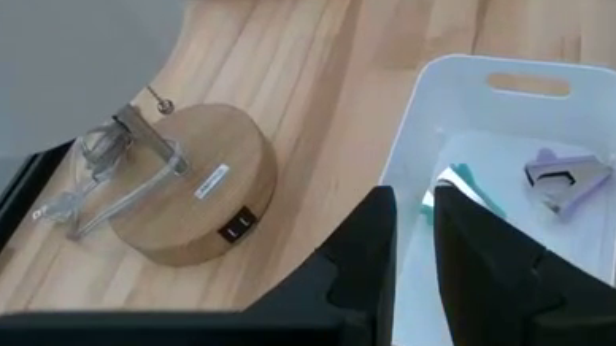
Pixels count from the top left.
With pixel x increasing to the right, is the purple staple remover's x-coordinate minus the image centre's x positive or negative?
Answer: positive
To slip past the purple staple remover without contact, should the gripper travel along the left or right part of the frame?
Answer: left
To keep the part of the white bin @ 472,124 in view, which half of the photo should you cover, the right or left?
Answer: left
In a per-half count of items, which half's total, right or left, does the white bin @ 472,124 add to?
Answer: right
